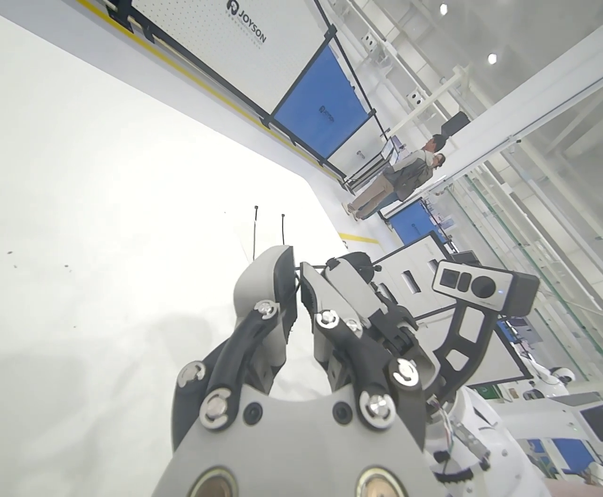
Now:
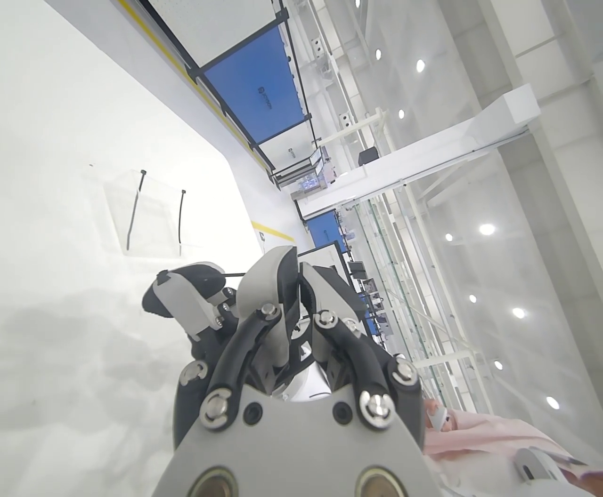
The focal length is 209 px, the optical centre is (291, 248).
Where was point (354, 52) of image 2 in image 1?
[413, 24]
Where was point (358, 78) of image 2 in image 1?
[423, 47]
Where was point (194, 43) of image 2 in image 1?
[259, 94]
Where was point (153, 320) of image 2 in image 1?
hidden
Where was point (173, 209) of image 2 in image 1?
[277, 231]
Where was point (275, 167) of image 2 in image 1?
[346, 175]
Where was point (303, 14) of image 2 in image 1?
[349, 20]
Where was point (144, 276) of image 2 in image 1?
hidden
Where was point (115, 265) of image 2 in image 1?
hidden
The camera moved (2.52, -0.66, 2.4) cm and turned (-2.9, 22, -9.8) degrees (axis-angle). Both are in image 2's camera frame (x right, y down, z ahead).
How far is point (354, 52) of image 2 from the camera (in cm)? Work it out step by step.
Same point in image 1: (413, 24)
Lens distortion: small
Corrected for the turn = (413, 24) rotated by (2.9, -22, 9.8) degrees = (356, 54)
Shift in x = 356 - 354 = 2 px, too small to triangulate
Estimated depth ≈ 380.9 cm
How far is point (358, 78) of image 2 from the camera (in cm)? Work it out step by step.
Same point in image 1: (423, 47)
Lens distortion: small
Corrected for the turn = (423, 47) rotated by (2.9, -22, 9.8) degrees = (360, 79)
Shift in x = 360 - 358 = 2 px, too small to triangulate
Estimated depth ≈ 385.7 cm
